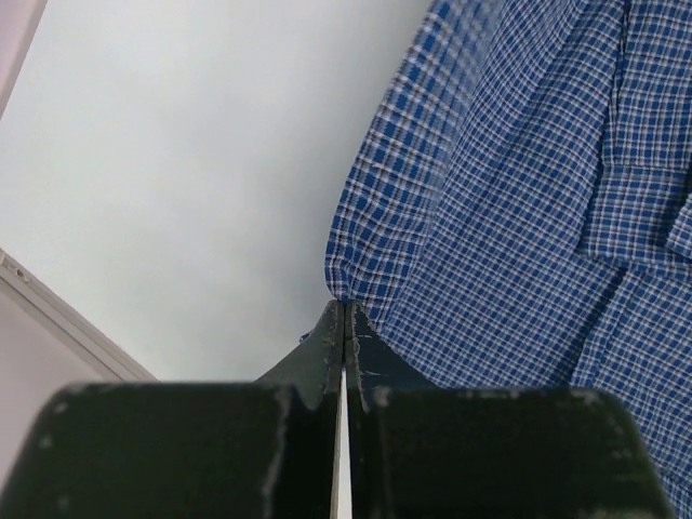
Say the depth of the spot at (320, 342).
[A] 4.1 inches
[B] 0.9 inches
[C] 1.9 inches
[A]
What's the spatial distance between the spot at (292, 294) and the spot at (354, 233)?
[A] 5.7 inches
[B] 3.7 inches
[A]
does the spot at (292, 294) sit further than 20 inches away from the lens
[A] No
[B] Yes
[A]
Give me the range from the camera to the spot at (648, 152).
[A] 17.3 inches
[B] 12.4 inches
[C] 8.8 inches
[C]
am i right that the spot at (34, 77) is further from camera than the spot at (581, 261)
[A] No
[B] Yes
[B]
